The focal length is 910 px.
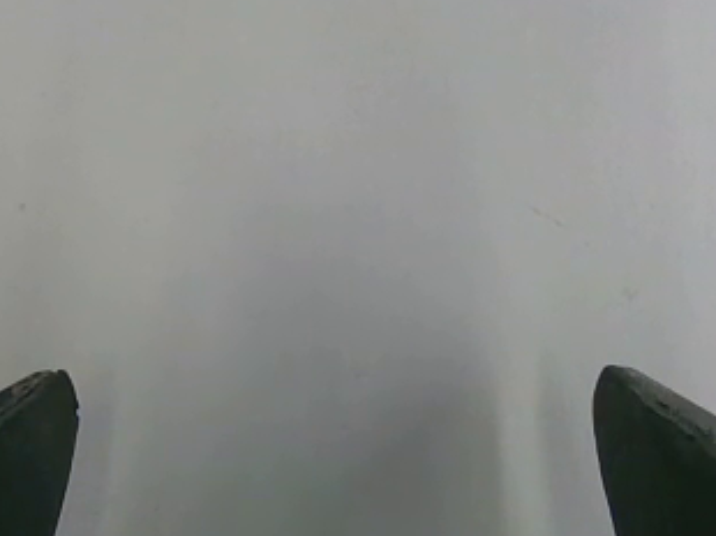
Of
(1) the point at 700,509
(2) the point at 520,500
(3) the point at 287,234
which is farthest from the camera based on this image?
(3) the point at 287,234

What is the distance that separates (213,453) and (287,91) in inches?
3.47

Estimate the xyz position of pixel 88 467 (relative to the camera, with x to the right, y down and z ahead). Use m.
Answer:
(-0.054, 0.040, 0.179)

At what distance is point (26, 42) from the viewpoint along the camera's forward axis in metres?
0.221

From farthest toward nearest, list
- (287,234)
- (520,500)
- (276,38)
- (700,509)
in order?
(276,38) > (287,234) > (520,500) > (700,509)

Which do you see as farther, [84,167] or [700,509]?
[84,167]

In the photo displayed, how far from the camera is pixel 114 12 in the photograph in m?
0.225

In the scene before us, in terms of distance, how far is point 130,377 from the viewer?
0.614 feet

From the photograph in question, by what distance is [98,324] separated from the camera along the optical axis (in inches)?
7.55

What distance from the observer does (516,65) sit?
0.220 m

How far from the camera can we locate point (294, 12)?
0.741 ft

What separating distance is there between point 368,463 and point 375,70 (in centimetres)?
9.5

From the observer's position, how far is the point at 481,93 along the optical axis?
217mm

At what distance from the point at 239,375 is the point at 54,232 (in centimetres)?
5.5

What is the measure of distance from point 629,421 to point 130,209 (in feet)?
0.395

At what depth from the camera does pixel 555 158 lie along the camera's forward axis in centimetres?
21.0

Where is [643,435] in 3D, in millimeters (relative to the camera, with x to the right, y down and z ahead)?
(40, 23, 127)

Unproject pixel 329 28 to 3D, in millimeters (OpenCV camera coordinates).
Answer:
(-7, -59, 224)

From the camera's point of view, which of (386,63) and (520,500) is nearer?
(520,500)

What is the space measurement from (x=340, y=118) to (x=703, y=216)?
0.085 m

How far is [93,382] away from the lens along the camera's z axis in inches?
7.34

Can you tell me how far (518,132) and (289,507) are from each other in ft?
0.328
